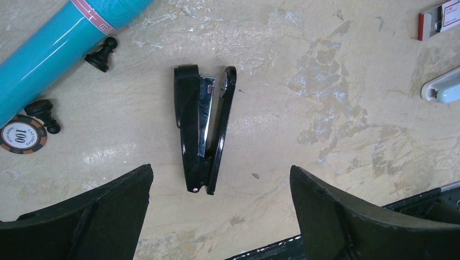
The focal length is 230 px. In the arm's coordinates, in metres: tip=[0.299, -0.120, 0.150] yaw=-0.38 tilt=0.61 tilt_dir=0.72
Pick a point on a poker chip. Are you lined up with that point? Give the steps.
Poker chip: pixel (23, 134)
Spot straight below the gripper: (193, 124)
Offset right in the image ≈ -0.162 m
Offset up in the image ≈ -0.003 m
Image right, in the arm's axes = (cos(yaw), sin(yaw)) = (cos(-0.38), sin(-0.38)) = (0.929, -0.371)
Image up, in the arm's axes = (-sin(yaw), cos(yaw)) = (0.371, 0.929)
Move = offset right × image right + offset up × image up = -0.162 × (0.929, -0.371) + (-0.003) × (0.371, 0.929) = (-0.152, 0.057) m
Target = tip + move = (0.299, -0.120) + (-0.152, 0.057) = (0.147, -0.063) m
Distance to move = √((-0.152)² + 0.057²) = 0.162 m
Lined up (within 0.02 m)? 0.162 ≥ 0.02, so no
